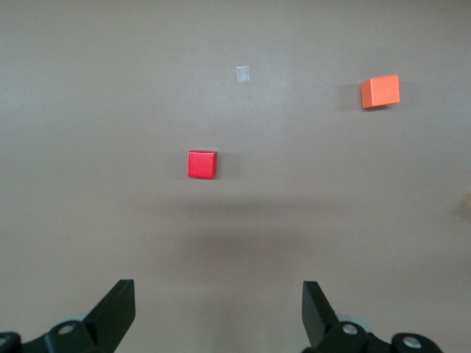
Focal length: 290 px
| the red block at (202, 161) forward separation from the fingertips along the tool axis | 387 mm |
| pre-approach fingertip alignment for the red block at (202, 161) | left by 58 mm, up by 63 mm |
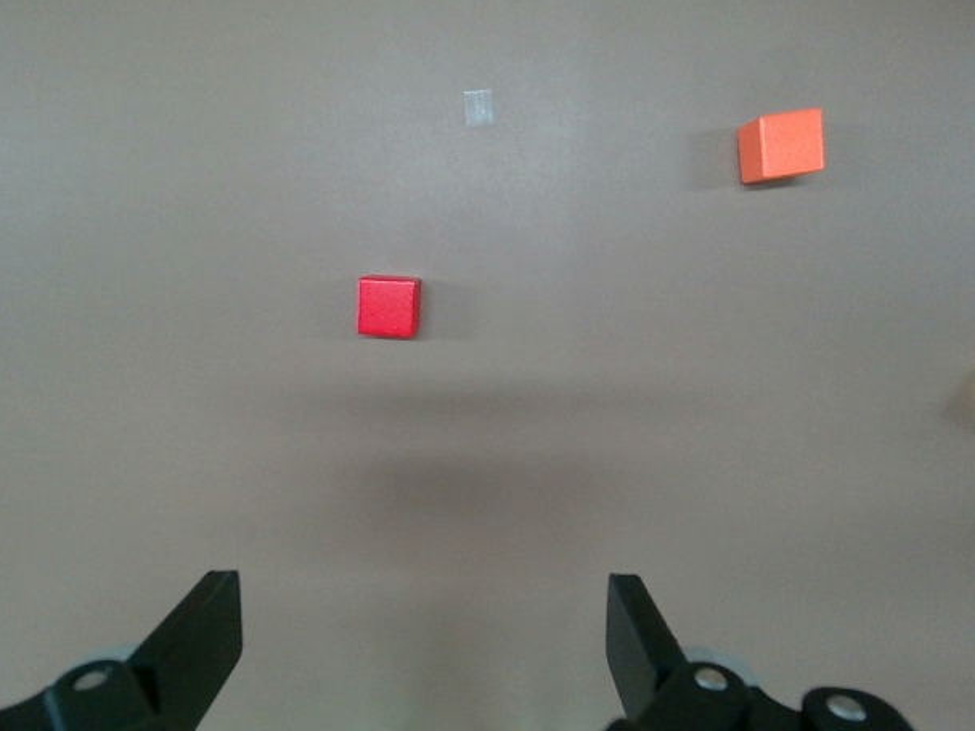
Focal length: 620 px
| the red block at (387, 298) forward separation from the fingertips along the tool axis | 385 mm |
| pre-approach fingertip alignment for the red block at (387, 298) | left by 58 mm, up by 76 mm |
